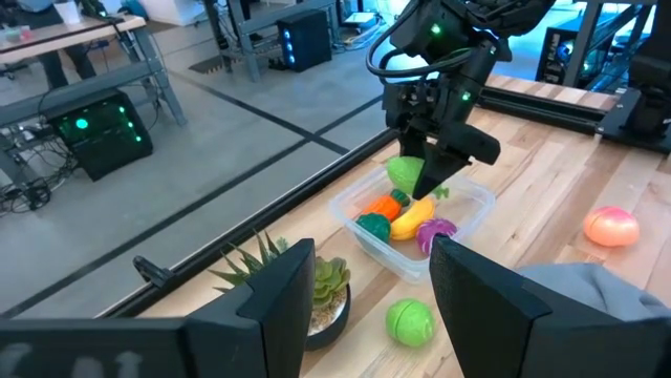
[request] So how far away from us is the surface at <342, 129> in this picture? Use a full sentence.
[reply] The camera sees the surface at <342, 129> at a depth of 248.4 cm.
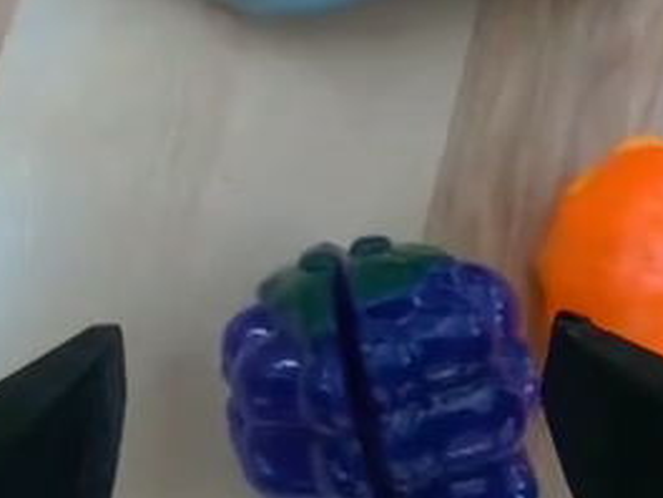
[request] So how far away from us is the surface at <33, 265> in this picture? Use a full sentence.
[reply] The camera sees the surface at <33, 265> at a depth of 14.2 cm.
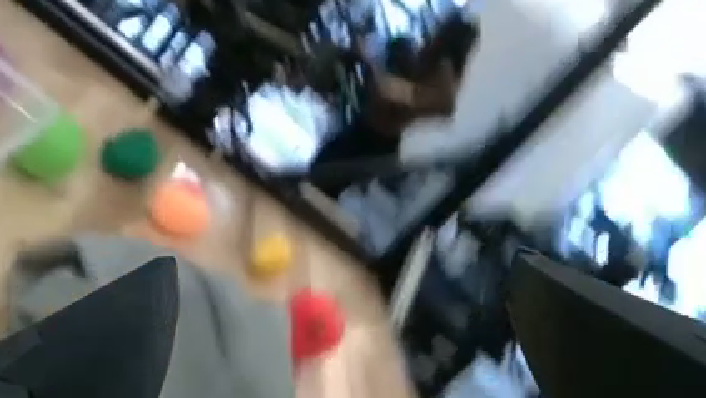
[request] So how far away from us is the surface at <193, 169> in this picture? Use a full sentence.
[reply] The camera sees the surface at <193, 169> at a depth of 61.5 cm.
